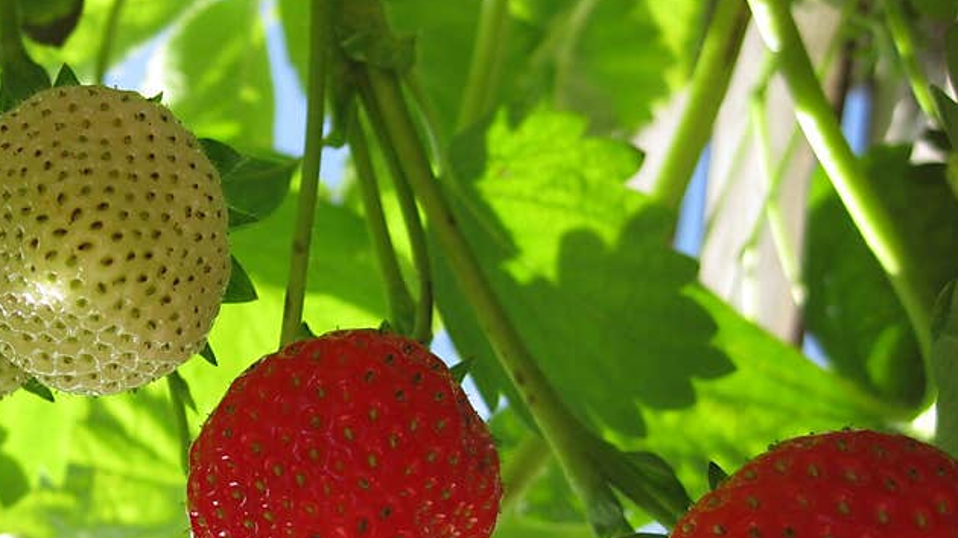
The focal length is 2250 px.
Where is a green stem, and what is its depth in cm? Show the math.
Location: (491, 307)
Opposite edges: (368, 75), (610, 526)
Apparent span = √((610 − 368)² + (526 − 75)²) = 512 px
Physical span ≈ 5.2 cm
Distance from the camera = focal length × physical span / apparent span = 2250 × 5.2 / 512 = 22.9 cm
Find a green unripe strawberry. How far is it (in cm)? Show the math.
Location: (90, 237)
Opposite edges: (47, 91), (133, 386)
Apparent span = √((133 − 47)² + (386 − 91)²) = 307 px
Physical span ≈ 2.7 cm
Distance from the camera = focal length × physical span / apparent span = 2250 × 2.7 / 307 = 19.8 cm
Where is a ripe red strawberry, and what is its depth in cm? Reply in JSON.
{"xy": [345, 494], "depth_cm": 21.3}
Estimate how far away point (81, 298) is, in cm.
19.6
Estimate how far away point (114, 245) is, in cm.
19.6
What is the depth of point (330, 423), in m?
0.21
